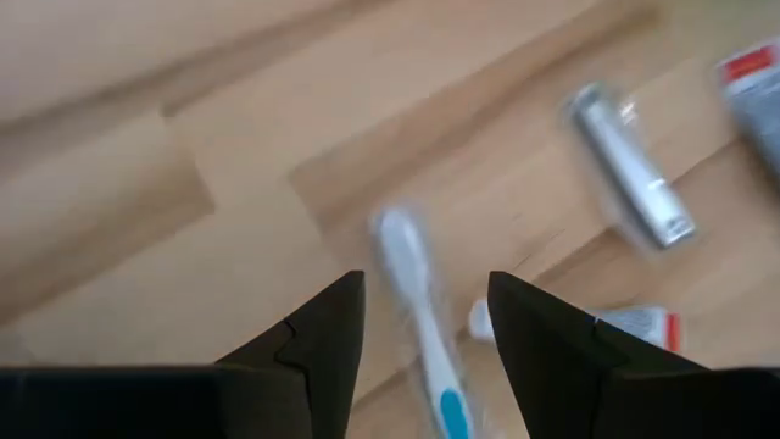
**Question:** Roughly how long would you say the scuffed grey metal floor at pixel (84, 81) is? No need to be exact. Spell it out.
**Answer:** not in the image

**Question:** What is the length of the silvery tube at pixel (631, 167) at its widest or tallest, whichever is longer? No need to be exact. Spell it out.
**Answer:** three inches

